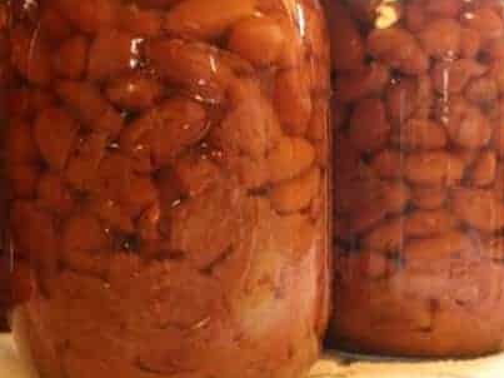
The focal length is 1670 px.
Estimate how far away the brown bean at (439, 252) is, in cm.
47.3
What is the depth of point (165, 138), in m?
0.407
